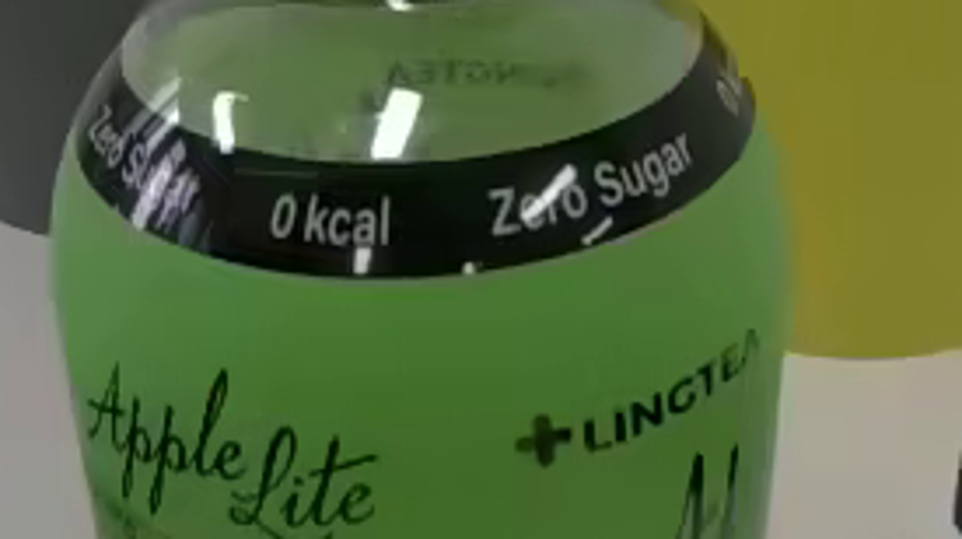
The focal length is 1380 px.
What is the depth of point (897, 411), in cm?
32.7
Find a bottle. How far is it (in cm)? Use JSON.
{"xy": [421, 330], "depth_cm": 9.1}
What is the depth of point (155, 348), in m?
0.096
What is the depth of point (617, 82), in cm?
9.8
